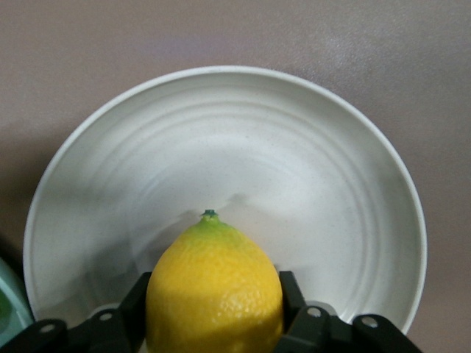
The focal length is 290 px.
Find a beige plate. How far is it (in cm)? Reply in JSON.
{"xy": [309, 184], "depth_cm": 15.4}
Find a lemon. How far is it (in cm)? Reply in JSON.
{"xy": [213, 294], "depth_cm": 10.9}
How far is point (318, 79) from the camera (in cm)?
15.2
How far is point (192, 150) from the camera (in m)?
0.148
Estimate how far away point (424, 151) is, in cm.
16.1
